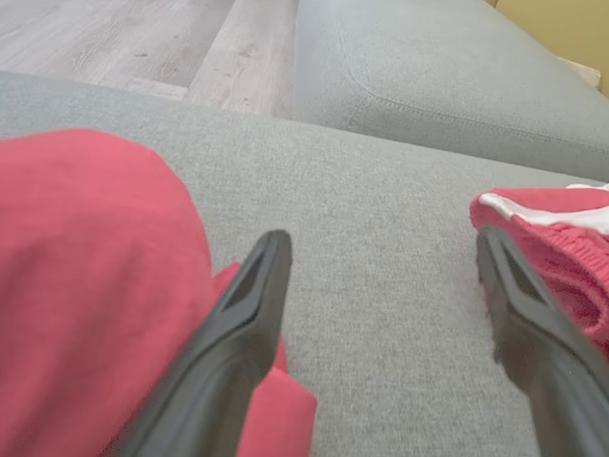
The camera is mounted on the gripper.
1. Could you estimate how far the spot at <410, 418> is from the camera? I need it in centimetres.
approx. 19 cm
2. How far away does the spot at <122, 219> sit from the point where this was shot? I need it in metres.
approx. 0.14 m
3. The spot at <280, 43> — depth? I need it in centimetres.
approx. 162 cm
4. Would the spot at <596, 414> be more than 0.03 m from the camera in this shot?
yes
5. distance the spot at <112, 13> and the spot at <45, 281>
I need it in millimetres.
approx. 1646 mm
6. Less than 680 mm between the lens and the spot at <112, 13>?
no
